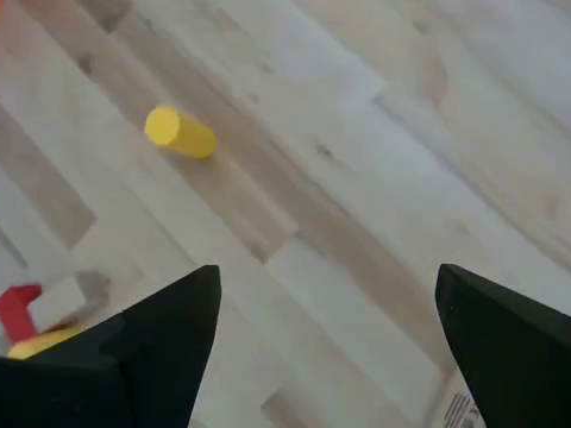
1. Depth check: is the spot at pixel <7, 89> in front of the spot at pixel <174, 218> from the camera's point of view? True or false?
false
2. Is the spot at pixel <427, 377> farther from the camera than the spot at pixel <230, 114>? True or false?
false
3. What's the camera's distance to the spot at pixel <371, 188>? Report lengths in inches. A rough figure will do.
12 inches
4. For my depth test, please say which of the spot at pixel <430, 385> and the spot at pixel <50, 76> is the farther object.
the spot at pixel <50, 76>
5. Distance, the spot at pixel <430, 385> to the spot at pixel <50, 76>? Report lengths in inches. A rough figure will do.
18 inches
